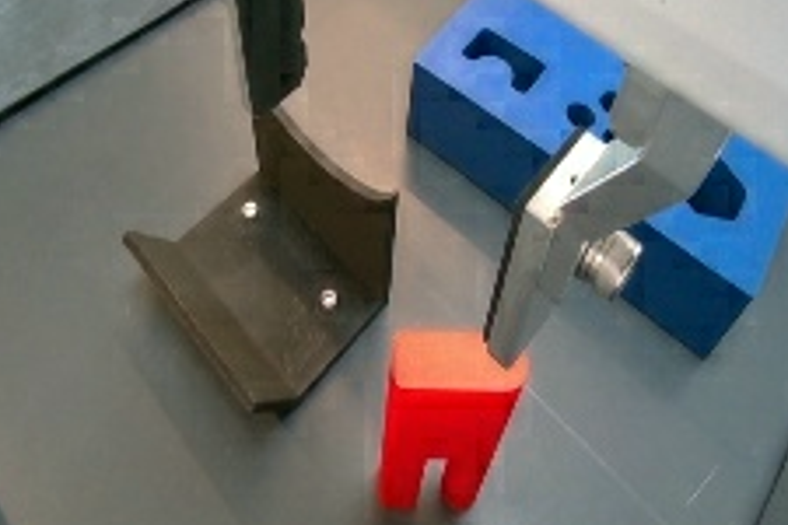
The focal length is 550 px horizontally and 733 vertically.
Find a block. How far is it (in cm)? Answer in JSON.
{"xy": [450, 400], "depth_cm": 21.2}
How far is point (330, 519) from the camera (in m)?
0.286
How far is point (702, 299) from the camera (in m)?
0.310
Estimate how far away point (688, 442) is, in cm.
30.7
